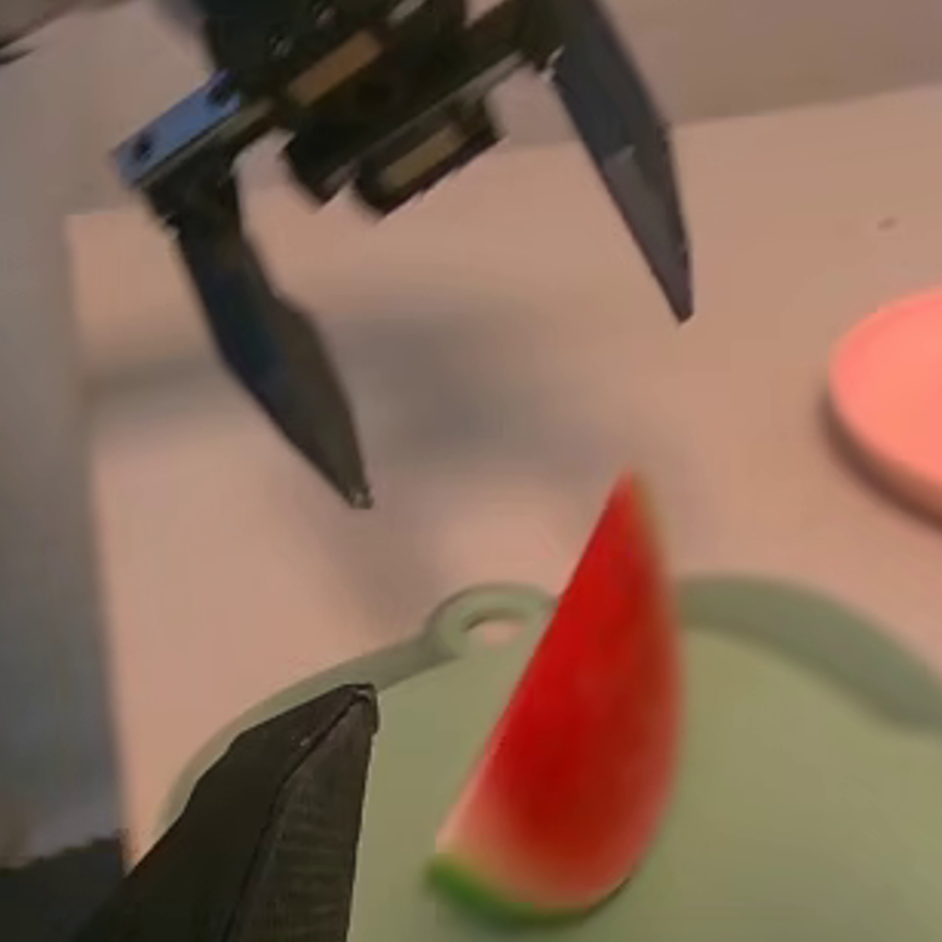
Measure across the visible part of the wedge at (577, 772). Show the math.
Physical span ≈ 9.1 cm
Edges: (509, 911), (669, 590)
Span in pixels = √((669 - 509)² + (911 - 590)²) = 359 px
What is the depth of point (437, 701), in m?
0.338
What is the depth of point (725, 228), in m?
0.601
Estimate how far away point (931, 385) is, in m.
0.455
